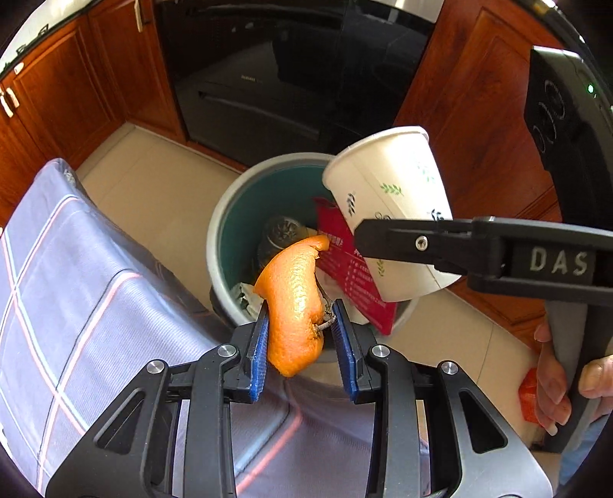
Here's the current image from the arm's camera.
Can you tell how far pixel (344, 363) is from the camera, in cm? It's about 8.1 centimeters away.
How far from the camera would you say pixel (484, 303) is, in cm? It's 54.0 centimeters away.
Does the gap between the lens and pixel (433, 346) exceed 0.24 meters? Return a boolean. true
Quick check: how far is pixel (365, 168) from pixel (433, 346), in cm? Estimated: 69.0 centimeters.
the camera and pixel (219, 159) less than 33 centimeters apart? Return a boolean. false
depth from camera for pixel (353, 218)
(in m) I'd say 0.125 meters.
